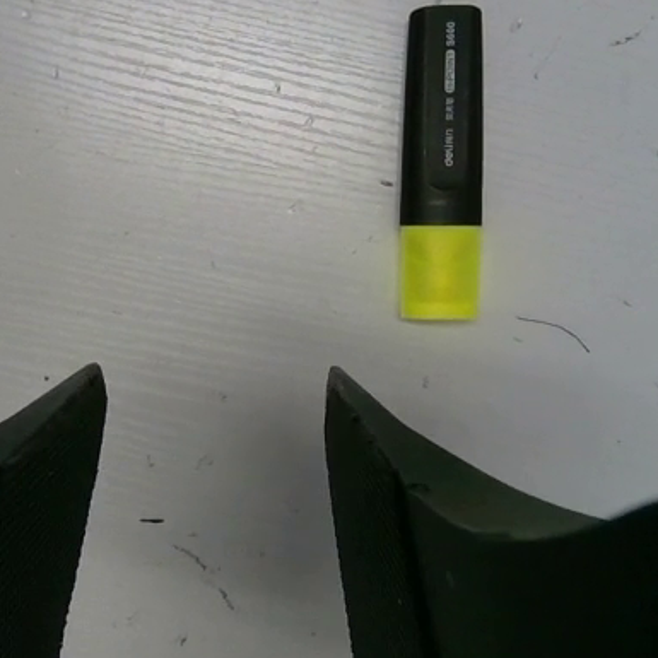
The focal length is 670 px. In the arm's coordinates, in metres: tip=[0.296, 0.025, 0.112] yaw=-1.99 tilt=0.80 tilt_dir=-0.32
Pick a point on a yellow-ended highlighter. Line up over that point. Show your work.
Yellow-ended highlighter: at (443, 161)
Spot straight below the gripper: (251, 327)
Gap right in the picture ~ 0.065 m
Gap up in the picture ~ 0.058 m
Picture right, in the arm's axes = (cos(yaw), sin(yaw)) = (cos(-1.99), sin(-1.99)) = (-0.407, -0.913)
Picture up, in the arm's axes = (-sin(yaw), cos(yaw)) = (0.913, -0.407)
Move = gap right * picture right + gap up * picture up = 0.065 * (-0.407, -0.913) + 0.058 * (0.913, -0.407) = (0.026, -0.083) m
Goal = tip + move = (0.296, 0.025) + (0.026, -0.083) = (0.322, -0.058) m
Distance to move = sqrt(0.026**2 + (-0.083)**2) = 0.087 m
Already lined up (within 0.02 m)? 0.087 >= 0.02, so no
